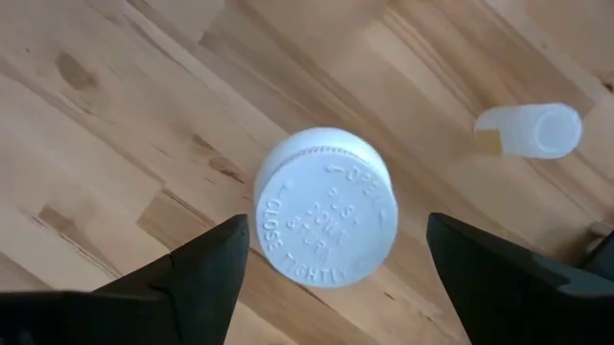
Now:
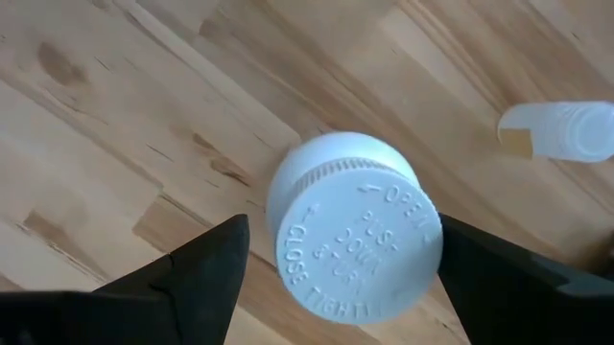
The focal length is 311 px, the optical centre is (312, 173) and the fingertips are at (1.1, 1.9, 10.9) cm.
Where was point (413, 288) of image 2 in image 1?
[371, 258]
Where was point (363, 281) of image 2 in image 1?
[329, 249]
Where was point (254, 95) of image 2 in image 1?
[249, 99]
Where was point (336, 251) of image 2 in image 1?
[306, 223]
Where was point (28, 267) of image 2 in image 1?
[41, 257]
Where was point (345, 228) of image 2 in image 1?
[313, 202]
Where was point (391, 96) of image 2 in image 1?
[374, 100]
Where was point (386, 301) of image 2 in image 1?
[348, 268]
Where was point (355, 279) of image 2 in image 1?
[322, 247]
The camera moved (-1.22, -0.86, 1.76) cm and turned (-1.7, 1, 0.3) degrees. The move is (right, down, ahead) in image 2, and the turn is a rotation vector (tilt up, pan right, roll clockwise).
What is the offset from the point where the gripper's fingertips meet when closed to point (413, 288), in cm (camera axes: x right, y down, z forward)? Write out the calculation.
Match in image 1: (371, 258)
Lens distortion: small
Corrected for the turn = (371, 258) rotated by (1.7, -1, -0.3) degrees = (365, 248)
Parallax in x = 365 - 413 = -48 px
Pixels from centre = 365 - 312 = 53 px
Depth = (focal length * move right - pixels from centre * move ahead) / parallax = (311 * (-1.22) - 53 * 1.76) / (-48) = (-379.42 - 93.28) / (-48) = -472.7 / (-48) = 9.8 cm
Right of the camera = (x - centre x) * depth / focal length = (413 - 312) * 9.8 / 311 = 3.2 cm
Down from the camera = (y - centre y) * depth / focal length = (288 - 173) * 9.8 / 311 = 3.6 cm
From the fingertips = (right, down, depth) - fingertips = (3.2, 3.6, 9.8) - (1.1, 1.9, 10.9) = (2.1, 1.7, -1.1) cm
Is that point where the fingertips would close? maybe
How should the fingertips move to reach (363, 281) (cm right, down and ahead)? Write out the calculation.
Match in image 1: (329, 249)
Lens distortion: small
Corrected for the turn = (329, 249) rotated by (1.7, -1, -0.3) degrees = (324, 239)
Parallax in y = 239 - 281 = -42 px
Pixels from centre = 239 - 173 = 66 px
Depth = (focal length * move down - pixels from centre * move ahead) / parallax = (311 * (-0.86) - 66 * 1.76) / (-42) = (-267.46 - 116.16) / (-42) = -383.62 / (-42) = 9.1 cm
Right of the camera = (x - centre x) * depth / focal length = (363 - 312) * 9.1 / 311 = 1.5 cm
Down from the camera = (y - centre y) * depth / focal length = (281 - 173) * 9.1 / 311 = 3.2 cm
From the fingertips = (right, down, depth) - fingertips = (1.5, 3.2, 9.1) - (1.1, 1.9, 10.9) = (0.4, 1.3, -1.8) cm
Is that point where the fingertips would close? yes
